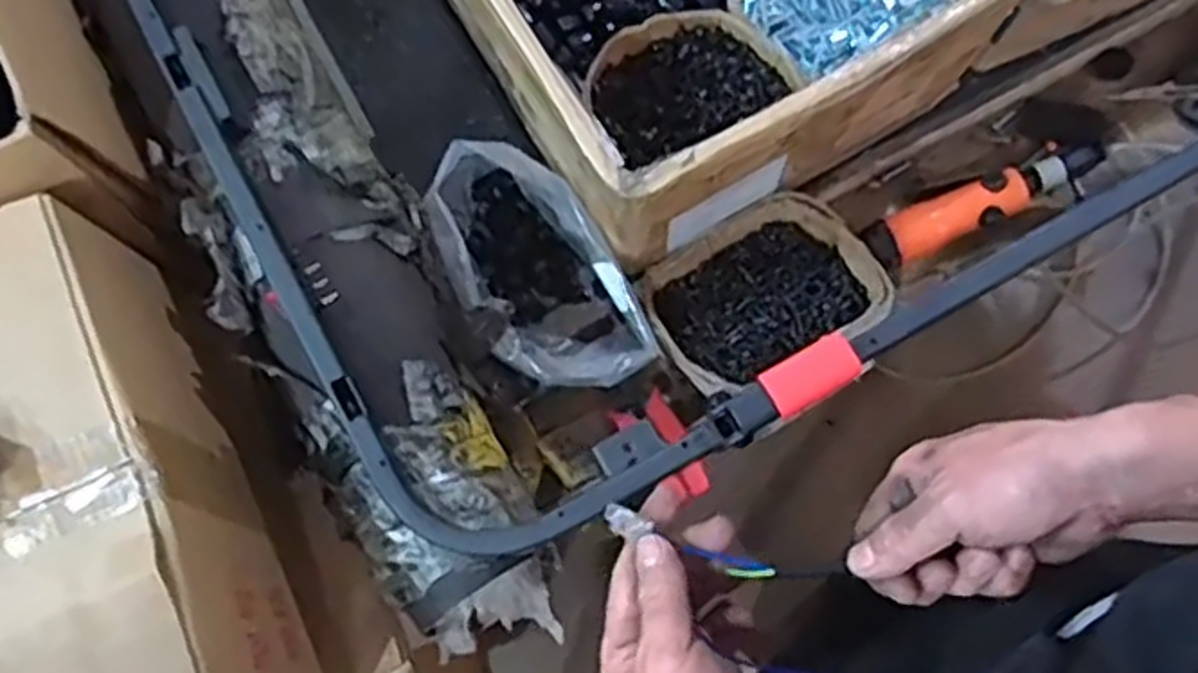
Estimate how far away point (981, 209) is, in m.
0.823
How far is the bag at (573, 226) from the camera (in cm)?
78.3
